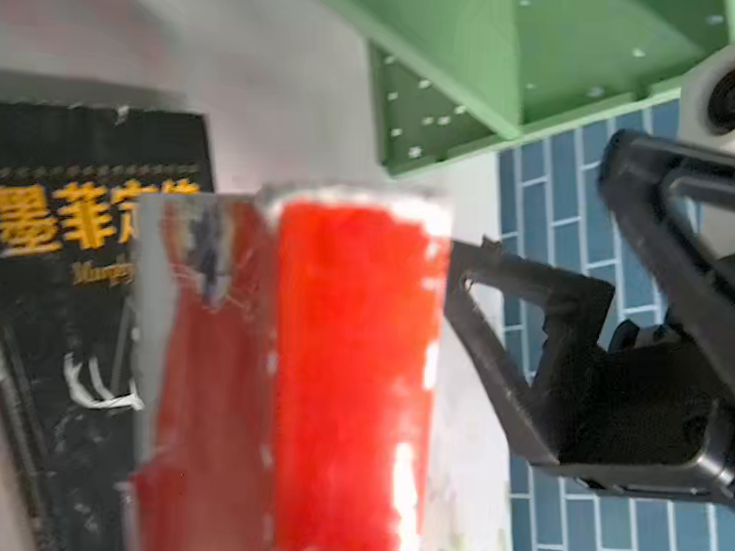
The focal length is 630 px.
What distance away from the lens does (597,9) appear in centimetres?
51.1

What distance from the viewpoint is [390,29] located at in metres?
0.347

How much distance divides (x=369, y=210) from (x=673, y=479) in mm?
162

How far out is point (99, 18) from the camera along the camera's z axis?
1.132ft

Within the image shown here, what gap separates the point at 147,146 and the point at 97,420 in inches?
5.23

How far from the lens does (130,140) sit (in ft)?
1.046

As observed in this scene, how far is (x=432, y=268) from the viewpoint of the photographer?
0.054 m

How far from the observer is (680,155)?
135 millimetres

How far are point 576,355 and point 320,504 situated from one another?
6.85 inches

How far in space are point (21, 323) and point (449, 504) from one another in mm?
475

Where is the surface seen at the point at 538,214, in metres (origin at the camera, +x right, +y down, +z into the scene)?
(0.229, -0.067, 0.918)

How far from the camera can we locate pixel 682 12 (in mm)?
484

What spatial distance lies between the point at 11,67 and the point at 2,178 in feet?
0.194

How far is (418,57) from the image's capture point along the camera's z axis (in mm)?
378

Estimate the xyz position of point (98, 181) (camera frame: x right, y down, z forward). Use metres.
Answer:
(-0.130, -0.039, 0.301)

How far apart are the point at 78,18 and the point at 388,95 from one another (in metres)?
0.307

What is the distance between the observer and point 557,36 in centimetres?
52.4

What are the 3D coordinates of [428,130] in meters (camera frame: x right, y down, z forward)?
(0.048, -0.109, 0.577)
